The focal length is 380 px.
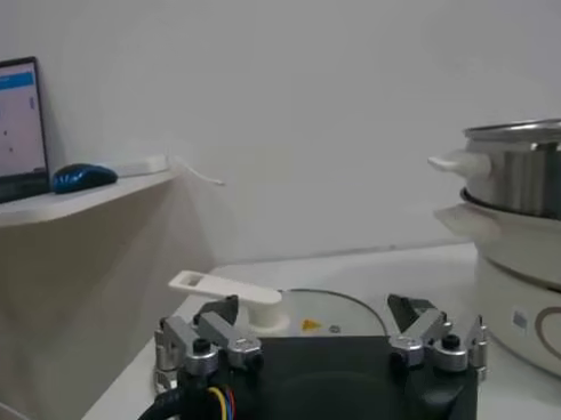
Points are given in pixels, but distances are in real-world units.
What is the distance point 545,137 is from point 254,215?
1.773 ft

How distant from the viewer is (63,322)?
876 mm

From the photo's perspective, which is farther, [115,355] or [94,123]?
[115,355]

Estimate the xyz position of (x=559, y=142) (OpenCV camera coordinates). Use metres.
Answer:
(0.212, -0.052, 0.275)

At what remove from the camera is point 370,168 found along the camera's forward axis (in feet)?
2.296

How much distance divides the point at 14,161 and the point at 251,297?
2.076 feet

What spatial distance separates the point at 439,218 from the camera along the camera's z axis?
38.3cm

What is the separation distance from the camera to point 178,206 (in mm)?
773

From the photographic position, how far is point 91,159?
77.4 cm

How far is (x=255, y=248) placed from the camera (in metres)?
0.768

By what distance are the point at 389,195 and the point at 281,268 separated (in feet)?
0.806

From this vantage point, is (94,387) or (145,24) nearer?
(145,24)

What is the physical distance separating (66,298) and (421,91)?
34.02 inches

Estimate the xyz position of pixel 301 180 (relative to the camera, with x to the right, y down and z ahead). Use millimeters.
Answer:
(40, -56, 724)

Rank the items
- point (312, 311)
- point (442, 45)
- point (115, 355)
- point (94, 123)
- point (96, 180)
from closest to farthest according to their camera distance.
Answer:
point (312, 311) → point (96, 180) → point (442, 45) → point (94, 123) → point (115, 355)

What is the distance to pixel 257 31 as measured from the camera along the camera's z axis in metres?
0.677

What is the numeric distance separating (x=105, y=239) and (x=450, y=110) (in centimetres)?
73.5

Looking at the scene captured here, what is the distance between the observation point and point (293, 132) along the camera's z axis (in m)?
0.707

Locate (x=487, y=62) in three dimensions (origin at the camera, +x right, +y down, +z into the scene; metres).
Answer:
(0.357, -0.255, 0.632)

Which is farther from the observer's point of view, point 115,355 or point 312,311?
point 115,355

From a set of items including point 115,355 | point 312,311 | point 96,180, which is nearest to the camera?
point 312,311

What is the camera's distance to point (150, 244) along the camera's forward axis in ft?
2.629

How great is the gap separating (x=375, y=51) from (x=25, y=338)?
997mm
